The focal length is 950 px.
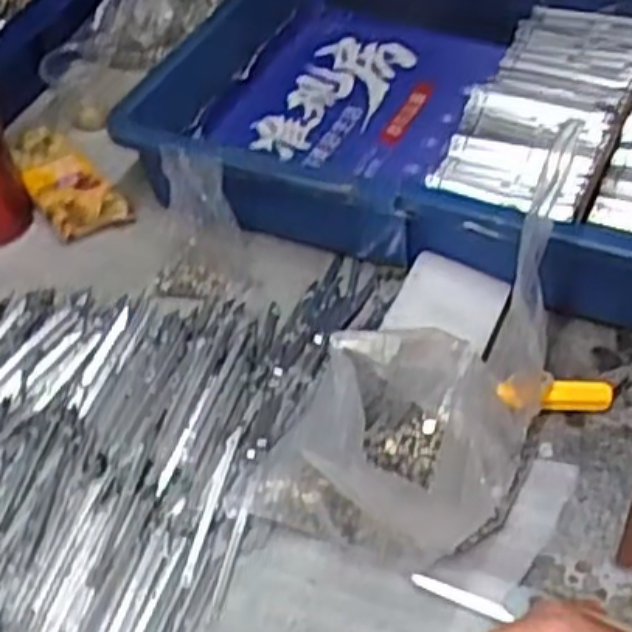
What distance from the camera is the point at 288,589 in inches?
18.28

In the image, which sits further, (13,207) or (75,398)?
(13,207)

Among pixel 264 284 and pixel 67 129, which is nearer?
pixel 264 284

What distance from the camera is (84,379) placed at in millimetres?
542

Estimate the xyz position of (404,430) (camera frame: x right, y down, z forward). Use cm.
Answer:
(4.9, 6.3, 52.0)

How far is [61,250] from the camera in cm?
65.7

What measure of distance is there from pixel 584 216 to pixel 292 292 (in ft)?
0.62

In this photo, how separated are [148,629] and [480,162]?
342 millimetres

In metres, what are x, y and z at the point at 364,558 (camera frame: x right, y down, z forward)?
(0.024, 0.122, 0.473)

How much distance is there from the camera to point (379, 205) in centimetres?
56.1

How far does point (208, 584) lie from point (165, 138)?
0.28 metres

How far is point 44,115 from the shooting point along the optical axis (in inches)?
28.88

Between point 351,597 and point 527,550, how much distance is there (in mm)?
91

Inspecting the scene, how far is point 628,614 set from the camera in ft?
1.44

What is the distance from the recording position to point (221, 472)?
1.652 feet

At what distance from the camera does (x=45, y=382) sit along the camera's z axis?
542 millimetres

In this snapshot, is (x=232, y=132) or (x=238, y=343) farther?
(x=232, y=132)

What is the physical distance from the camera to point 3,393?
540 mm

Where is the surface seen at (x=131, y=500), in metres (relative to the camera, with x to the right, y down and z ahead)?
(-0.095, 0.095, 0.488)

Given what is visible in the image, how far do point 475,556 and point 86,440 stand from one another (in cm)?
21.2

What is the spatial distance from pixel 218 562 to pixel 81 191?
0.29 meters

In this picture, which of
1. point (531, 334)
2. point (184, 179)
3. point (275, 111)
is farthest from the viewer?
point (275, 111)

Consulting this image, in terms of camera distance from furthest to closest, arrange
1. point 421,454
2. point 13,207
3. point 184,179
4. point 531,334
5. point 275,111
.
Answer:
point 275,111 > point 13,207 > point 184,179 > point 421,454 > point 531,334
